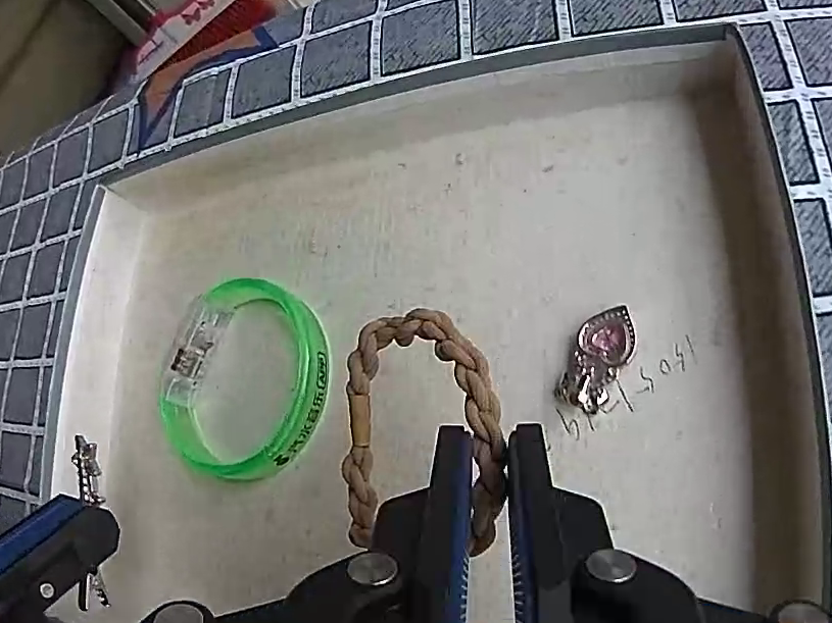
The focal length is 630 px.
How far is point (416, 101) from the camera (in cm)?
22.2
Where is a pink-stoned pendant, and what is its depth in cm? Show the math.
Pixel: (600, 358)
Edge pixels: (570, 405), (625, 306)
Apparent span = √((625 − 570)² + (405 − 306)²) = 113 px
Physical span ≈ 3.4 cm
Distance = focal length × physical span / apparent span = 630 × 3.4 / 113 = 19.0 cm
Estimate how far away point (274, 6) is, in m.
1.099
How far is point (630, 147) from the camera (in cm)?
21.1
